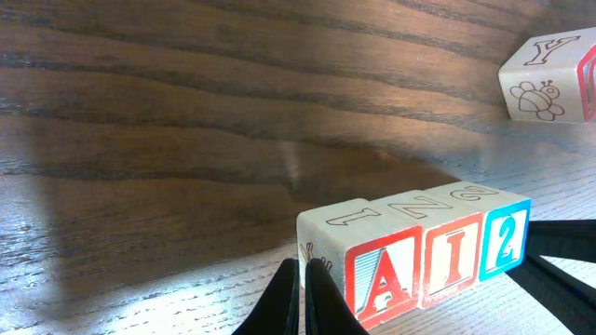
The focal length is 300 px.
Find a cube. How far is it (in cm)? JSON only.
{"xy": [547, 73], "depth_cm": 12.5}
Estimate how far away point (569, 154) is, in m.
0.190
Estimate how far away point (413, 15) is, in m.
0.113
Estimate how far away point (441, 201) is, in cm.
11.7
